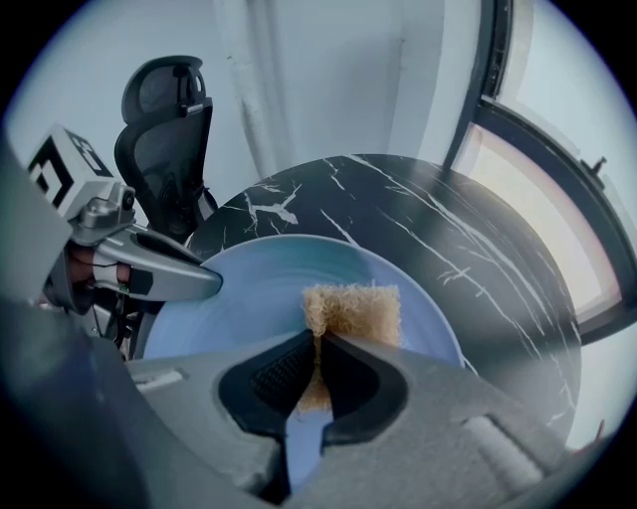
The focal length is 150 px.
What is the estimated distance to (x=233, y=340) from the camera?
4.41 inches

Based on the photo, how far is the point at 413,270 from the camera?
140mm

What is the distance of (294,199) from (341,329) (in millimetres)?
187

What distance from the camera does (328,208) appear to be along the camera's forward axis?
0.655 feet

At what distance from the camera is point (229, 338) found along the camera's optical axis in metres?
0.111

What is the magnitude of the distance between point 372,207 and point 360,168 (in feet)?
0.397

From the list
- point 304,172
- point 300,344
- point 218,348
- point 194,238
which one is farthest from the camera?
point 304,172

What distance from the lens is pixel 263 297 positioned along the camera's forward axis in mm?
128

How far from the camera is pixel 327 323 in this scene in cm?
10.7

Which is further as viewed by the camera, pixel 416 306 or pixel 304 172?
pixel 304 172

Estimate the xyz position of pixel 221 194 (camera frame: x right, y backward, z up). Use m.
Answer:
(-0.579, -0.763, 0.356)

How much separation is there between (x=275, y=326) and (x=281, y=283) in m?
0.038

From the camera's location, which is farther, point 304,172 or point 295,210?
point 304,172

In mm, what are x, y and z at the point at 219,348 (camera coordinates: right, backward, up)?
(-94, -112, -88)

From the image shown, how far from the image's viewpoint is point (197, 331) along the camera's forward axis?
0.109m

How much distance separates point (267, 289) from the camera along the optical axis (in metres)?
0.131

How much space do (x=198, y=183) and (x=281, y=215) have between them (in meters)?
0.651

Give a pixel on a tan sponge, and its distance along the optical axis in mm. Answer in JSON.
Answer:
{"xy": [349, 312], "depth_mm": 105}
